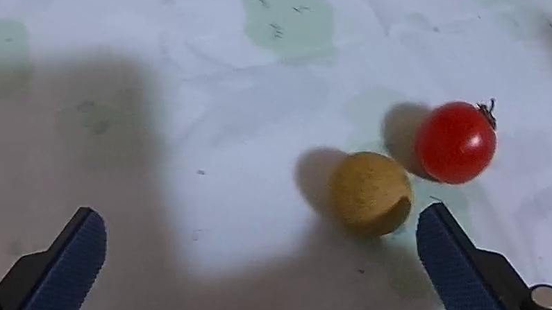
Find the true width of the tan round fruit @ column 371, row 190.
Around 1.0 in

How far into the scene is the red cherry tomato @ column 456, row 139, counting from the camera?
Around 5.2 in

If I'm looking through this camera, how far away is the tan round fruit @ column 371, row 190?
Around 4.7 in

